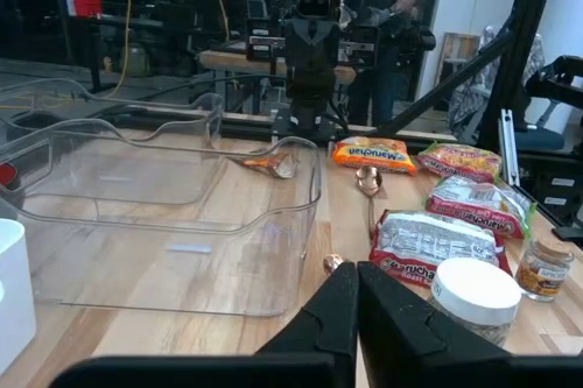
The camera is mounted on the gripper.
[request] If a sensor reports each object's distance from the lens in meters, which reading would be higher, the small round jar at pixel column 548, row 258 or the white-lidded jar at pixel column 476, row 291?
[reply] the small round jar
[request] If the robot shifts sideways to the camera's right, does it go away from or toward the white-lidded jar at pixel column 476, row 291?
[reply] toward
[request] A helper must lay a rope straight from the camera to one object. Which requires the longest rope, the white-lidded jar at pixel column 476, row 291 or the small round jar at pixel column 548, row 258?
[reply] the small round jar
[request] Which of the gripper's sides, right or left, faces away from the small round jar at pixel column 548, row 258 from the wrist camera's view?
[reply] left
